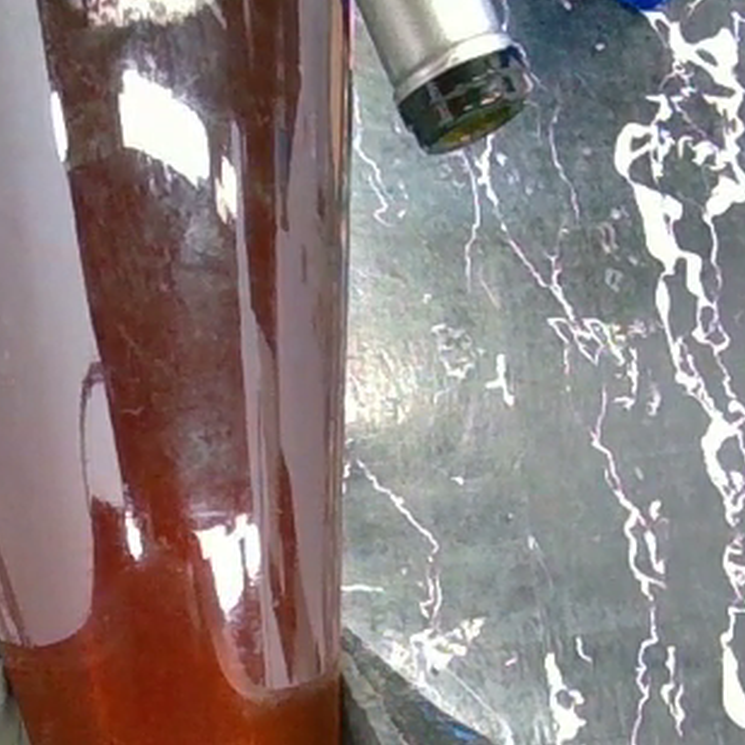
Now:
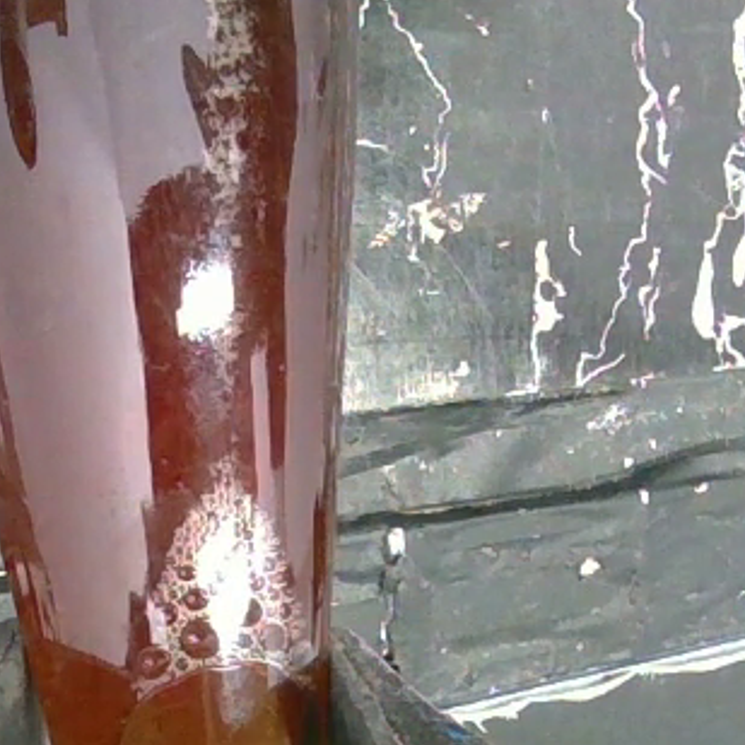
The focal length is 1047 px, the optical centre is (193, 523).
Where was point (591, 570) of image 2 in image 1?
out of view
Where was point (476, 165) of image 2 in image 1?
[471, 594]
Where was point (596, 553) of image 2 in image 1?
out of view
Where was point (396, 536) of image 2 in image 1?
out of view
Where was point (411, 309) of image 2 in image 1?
hidden
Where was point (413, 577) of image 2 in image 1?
out of view
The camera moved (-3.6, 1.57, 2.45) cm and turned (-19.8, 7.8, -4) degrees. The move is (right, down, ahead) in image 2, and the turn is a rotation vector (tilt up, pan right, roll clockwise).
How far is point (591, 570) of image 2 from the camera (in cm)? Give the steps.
In image 1: out of view, so can't triangulate
Estimated depth ≈ 34.9 cm
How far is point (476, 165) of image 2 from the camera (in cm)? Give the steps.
In image 1: (471, 594)
Lens distortion: small
Without the rotation = (471, 594) rotated by (19.8, -7.8, 4) degrees = (336, 242)
Disparity in x = 336 - 476 = -140 px
Pixels from centre = 336 - 193 = 143 px
Depth = (focal length · move right - pixels from centre · move ahead) / disparity = (1047 · (-3.6) - 143 · 2.45) / (-140) = (-3769.2 - 350.35) / (-140) = -4119.55 / (-140) = 29.4 cm
